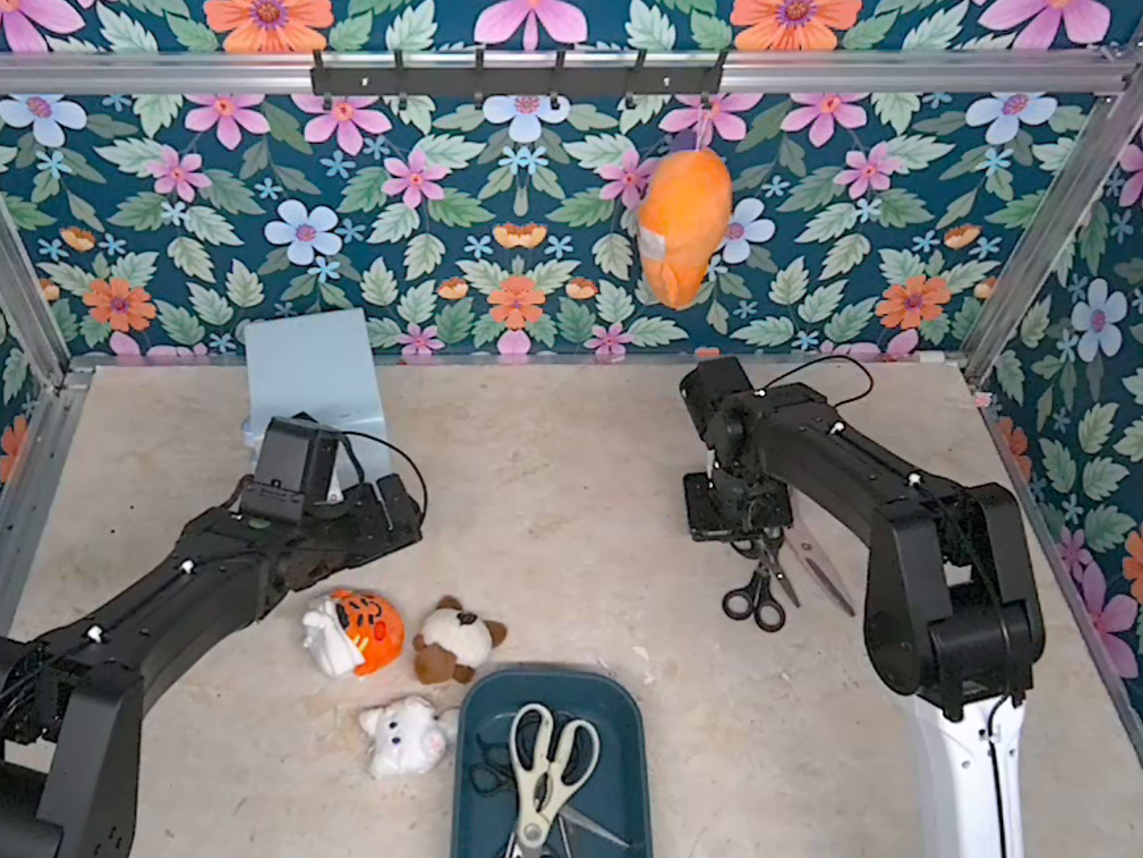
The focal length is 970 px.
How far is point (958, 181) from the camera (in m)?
1.071
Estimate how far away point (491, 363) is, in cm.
125.1
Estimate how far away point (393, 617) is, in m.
0.982
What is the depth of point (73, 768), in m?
0.467
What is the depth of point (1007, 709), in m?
0.623
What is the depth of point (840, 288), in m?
1.190
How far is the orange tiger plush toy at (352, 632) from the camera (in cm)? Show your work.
Real size ≈ 9.9 cm
Edges: (301, 632), (404, 632)
Size in the image = 404 - 301 = 103 px
Depth = focal length × real size / size in the image = 970 × 9.9 / 103 = 93.2 cm
